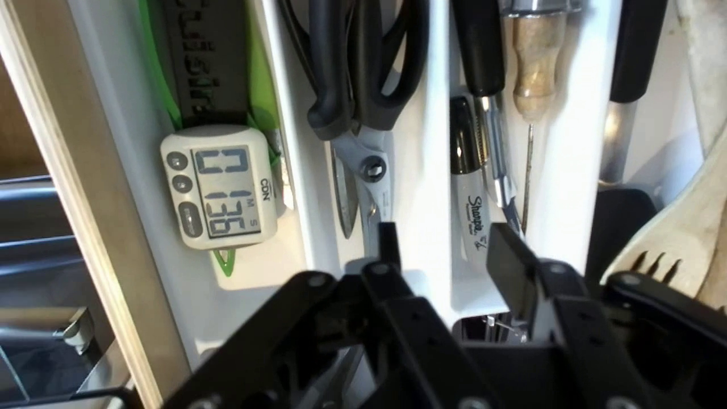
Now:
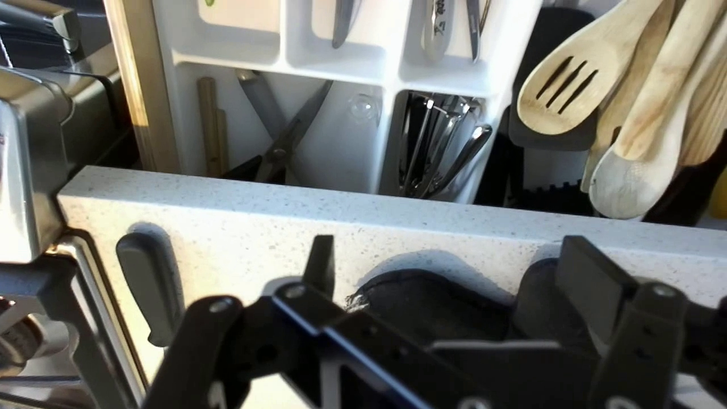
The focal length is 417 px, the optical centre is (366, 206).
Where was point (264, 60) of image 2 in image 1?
hidden
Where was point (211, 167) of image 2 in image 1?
out of view
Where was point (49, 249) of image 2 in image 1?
out of view
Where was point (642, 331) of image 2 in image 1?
on the gripper
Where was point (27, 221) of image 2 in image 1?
out of view
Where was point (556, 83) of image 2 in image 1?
hidden
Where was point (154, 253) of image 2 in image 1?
out of view
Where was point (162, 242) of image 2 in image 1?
out of view
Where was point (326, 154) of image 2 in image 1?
hidden
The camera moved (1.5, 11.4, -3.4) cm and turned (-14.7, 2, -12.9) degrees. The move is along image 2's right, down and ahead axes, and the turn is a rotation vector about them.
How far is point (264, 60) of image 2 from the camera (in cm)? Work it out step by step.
Match in image 1: hidden, so can't triangulate
Depth: about 34.7 cm
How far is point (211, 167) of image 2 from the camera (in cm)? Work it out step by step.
Match in image 1: out of view, so can't triangulate
Depth: about 44.4 cm
